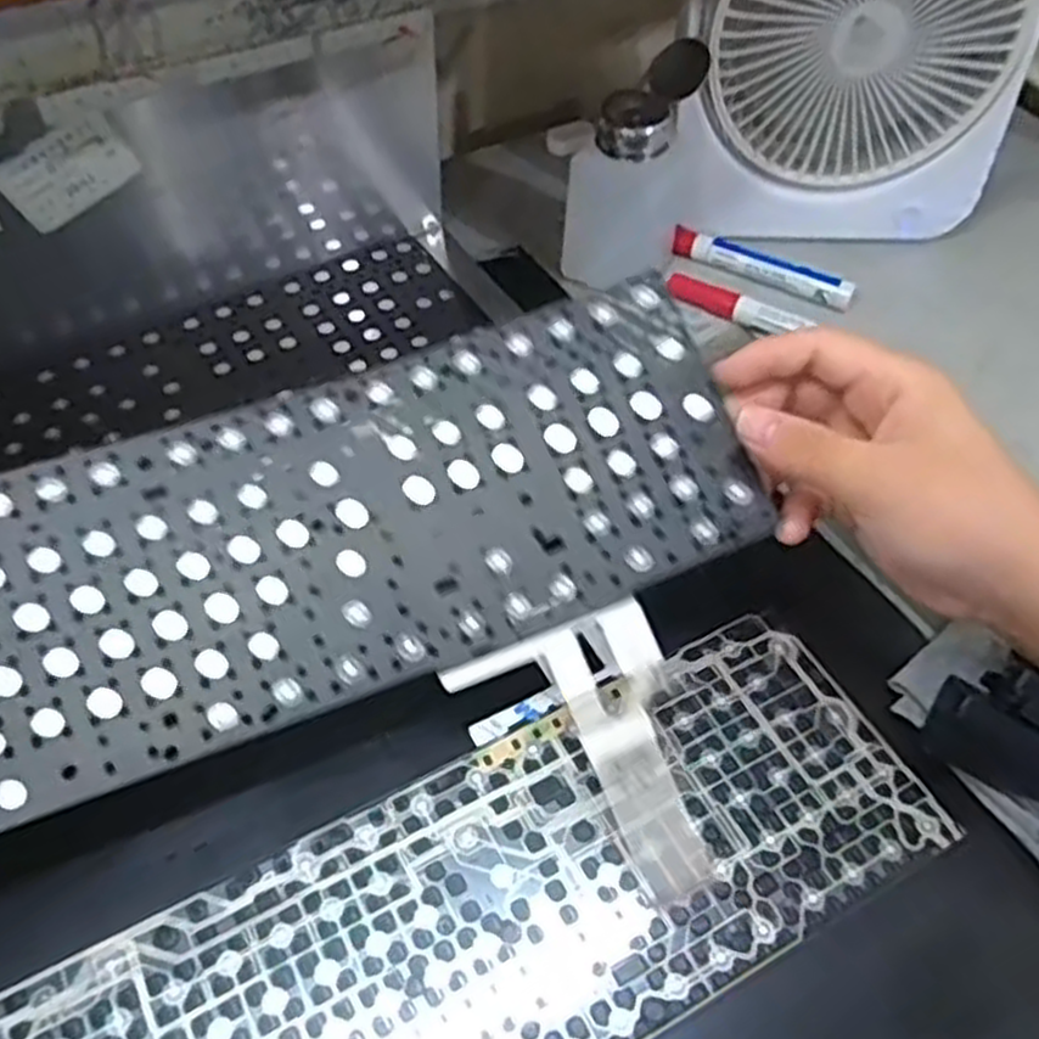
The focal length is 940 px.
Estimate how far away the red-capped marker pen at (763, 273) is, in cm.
55.5
